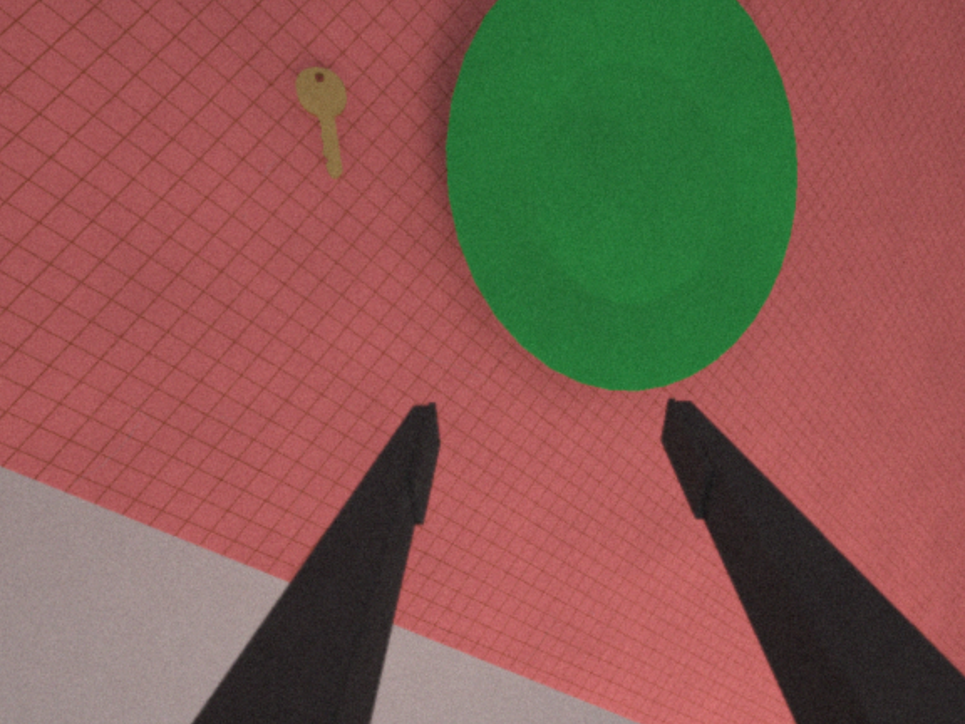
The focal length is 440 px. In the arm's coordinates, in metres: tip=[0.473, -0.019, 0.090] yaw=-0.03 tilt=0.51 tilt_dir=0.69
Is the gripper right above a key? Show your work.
Key: pixel (324, 108)
Going straight down, the gripper lands at: (446, 348)
Gap right in the image ~ -0.052 m
Gap up in the image ~ 0.114 m
Image right, in the arm's axes = (cos(yaw), sin(yaw)) = (cos(-0.03), sin(-0.03)) = (1.000, -0.030)
Image up, in the arm's axes = (-sin(yaw), cos(yaw)) = (0.030, 1.000)
Move = gap right * image right + gap up * image up = -0.052 * (1.000, -0.030) + 0.114 * (0.030, 1.000) = (-0.049, 0.116) m
New position = tip + move = (0.473, -0.019) + (-0.049, 0.116) = (0.424, 0.097) m
Distance to move = sqrt((-0.049)**2 + 0.116**2) = 0.126 m
Lined up (within 0.02 m)? 0.126 >= 0.02, so no
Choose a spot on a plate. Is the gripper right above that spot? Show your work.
Plate: pixel (622, 165)
Going straight down, the gripper lands at: (446, 348)
Gap right in the image ~ 0.110 m
Gap up in the image ~ 0.102 m
Image right, in the arm's axes = (cos(yaw), sin(yaw)) = (cos(-0.03), sin(-0.03)) = (1.000, -0.030)
Image up, in the arm's axes = (-sin(yaw), cos(yaw)) = (0.030, 1.000)
Move = gap right * image right + gap up * image up = 0.110 * (1.000, -0.030) + 0.102 * (0.030, 1.000) = (0.113, 0.099) m
New position = tip + move = (0.473, -0.019) + (0.113, 0.099) = (0.586, 0.080) m
Distance to move = sqrt(0.113**2 + 0.099**2) = 0.150 m
Lined up (within 0.02 m)? 0.150 >= 0.02, so no
